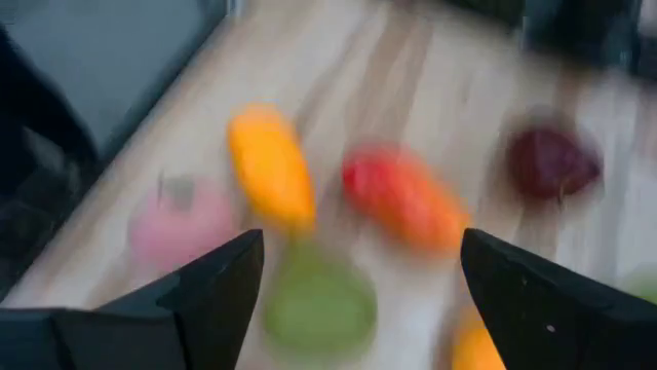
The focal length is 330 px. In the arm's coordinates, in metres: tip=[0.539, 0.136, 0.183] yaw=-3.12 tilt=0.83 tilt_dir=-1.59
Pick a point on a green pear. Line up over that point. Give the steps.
Green pear: pixel (319, 306)
Where the gripper would land: (330, 310)
Gap right in the picture ≈ -0.009 m
Gap up in the picture ≈ 0.003 m
Picture right, in the arm's axes = (cos(yaw), sin(yaw)) = (cos(-3.12), sin(-3.12)) = (-1.000, -0.022)
Picture up, in the arm's axes = (-sin(yaw), cos(yaw)) = (0.022, -1.000)
Move = gap right × picture right + gap up × picture up = -0.009 × (-1.000, -0.022) + 0.003 × (0.022, -1.000) = (0.009, -0.003) m
New position = tip + move = (0.539, 0.136) + (0.009, -0.003) = (0.548, 0.133) m
Length of the move = √(0.009² + (-0.003)²) = 0.009 m
Lined up before moving (within 0.02 m)? 0.009 < 0.02, so yes
